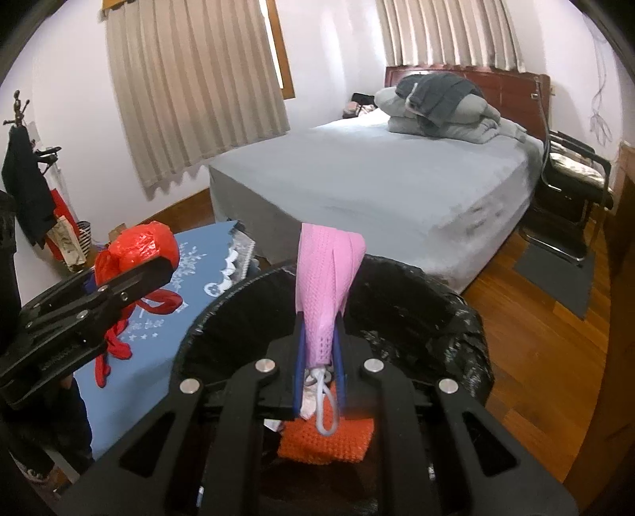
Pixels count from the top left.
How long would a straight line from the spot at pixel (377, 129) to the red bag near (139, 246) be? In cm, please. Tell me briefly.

Estimated: 171.1 cm.

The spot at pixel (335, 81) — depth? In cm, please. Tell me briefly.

Looks like 230.1 cm.

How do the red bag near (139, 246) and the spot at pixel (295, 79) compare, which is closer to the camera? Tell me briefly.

the red bag near (139, 246)

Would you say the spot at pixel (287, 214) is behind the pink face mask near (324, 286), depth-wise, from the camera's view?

yep

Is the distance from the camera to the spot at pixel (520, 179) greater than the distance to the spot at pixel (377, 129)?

nope

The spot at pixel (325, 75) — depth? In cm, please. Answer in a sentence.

Its depth is about 220.1 cm.

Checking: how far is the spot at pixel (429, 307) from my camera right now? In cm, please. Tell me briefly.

Looks like 26.2 cm.

